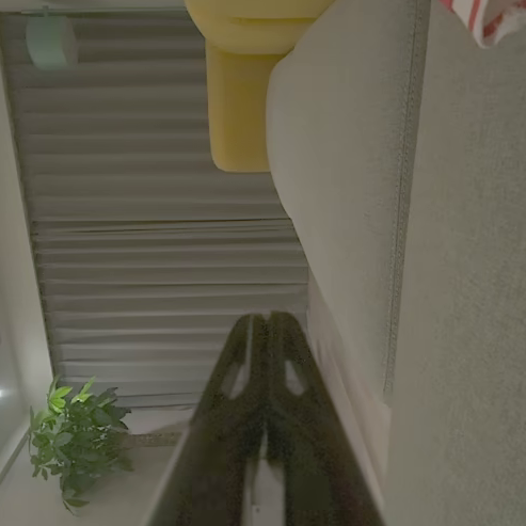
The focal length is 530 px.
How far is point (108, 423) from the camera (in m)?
3.426
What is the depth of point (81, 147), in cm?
351.5
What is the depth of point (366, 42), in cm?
60.3
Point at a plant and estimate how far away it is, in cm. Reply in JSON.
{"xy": [77, 430], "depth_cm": 330.9}
